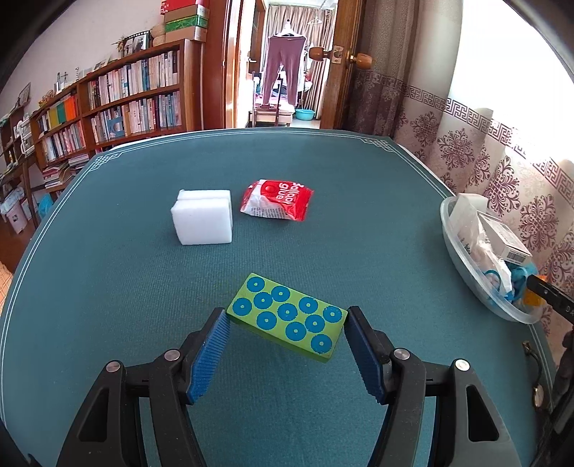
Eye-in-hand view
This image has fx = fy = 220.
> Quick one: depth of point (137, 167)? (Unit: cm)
30.3 cm
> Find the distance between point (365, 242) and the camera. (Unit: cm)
22.5 cm
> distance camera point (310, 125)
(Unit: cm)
317.5 cm
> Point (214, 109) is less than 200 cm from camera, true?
yes
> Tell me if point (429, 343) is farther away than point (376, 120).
no
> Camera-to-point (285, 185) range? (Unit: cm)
23.5 cm
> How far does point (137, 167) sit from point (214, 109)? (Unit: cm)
105.9 cm
